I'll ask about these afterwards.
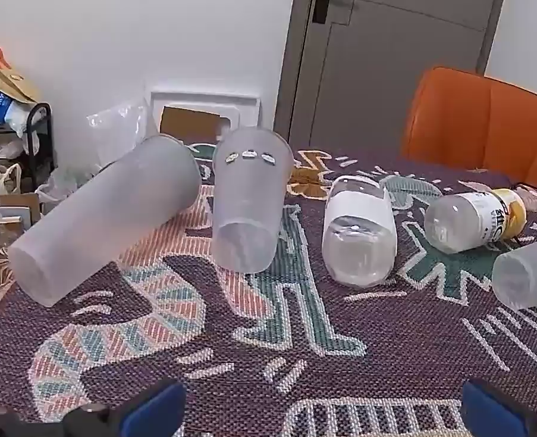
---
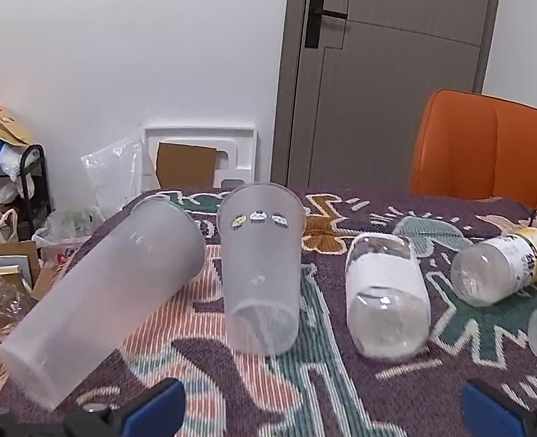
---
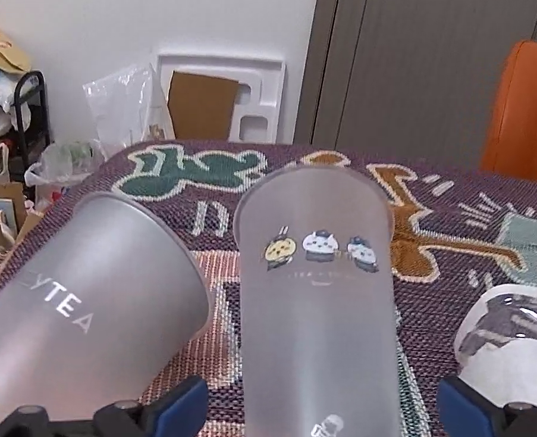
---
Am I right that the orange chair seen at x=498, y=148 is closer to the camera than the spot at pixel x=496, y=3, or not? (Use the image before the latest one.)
Yep.
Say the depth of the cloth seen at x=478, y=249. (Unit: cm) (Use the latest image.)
The camera is 32.2 centimeters from the cloth seen at x=478, y=249.
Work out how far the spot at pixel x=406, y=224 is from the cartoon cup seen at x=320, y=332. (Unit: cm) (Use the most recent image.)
Straight line: 20.2 centimeters.
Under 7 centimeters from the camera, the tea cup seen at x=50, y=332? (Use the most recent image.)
Nope.
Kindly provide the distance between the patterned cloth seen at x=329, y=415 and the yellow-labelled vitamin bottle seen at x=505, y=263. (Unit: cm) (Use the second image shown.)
About 23.2 centimeters, straight-line.
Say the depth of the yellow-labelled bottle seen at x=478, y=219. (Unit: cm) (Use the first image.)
I'd say 42.3 centimeters.
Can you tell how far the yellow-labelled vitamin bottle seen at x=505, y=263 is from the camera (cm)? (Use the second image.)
37.9 centimeters, roughly.
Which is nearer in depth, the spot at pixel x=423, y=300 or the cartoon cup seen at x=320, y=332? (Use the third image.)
The cartoon cup seen at x=320, y=332 is nearer the lens.
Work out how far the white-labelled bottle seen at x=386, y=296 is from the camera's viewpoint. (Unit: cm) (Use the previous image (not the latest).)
Looks like 31.2 centimeters.
